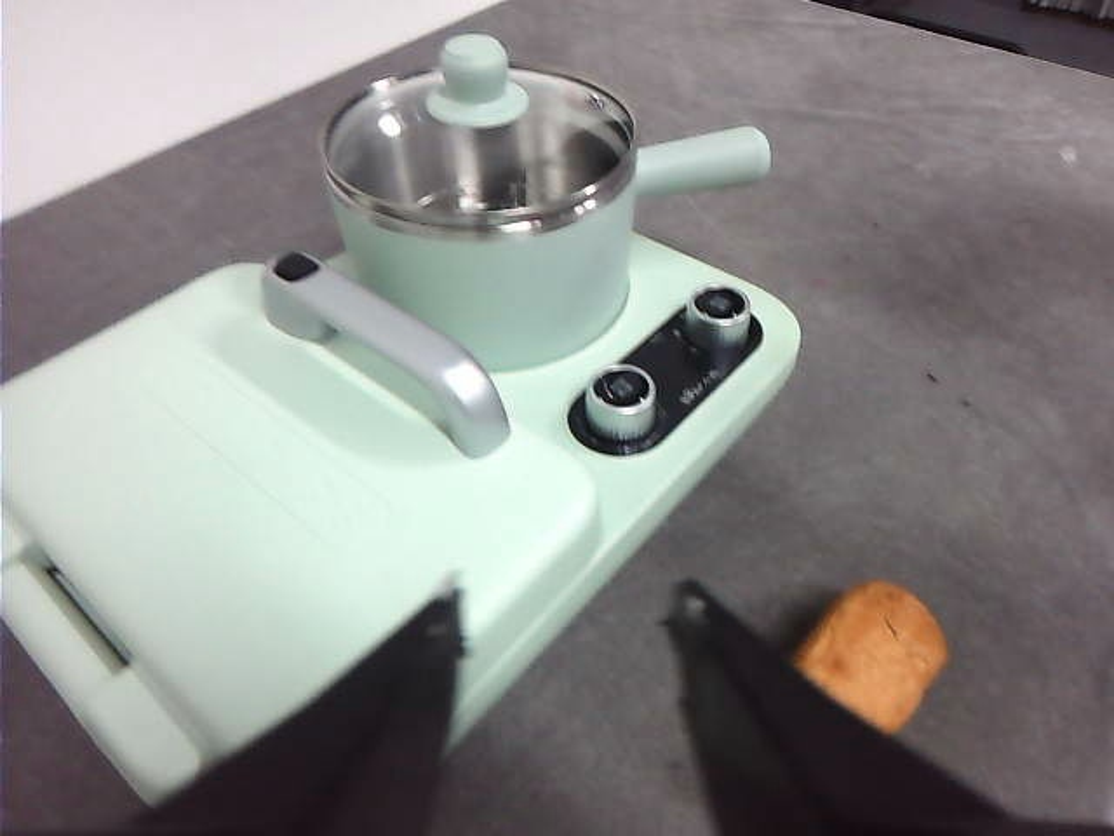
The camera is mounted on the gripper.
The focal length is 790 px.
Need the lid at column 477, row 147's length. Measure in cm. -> The overall length of the lid at column 477, row 147 works out to 15.2 centimeters.
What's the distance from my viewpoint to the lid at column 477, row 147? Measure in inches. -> The distance from the camera to the lid at column 477, row 147 is 15.0 inches.
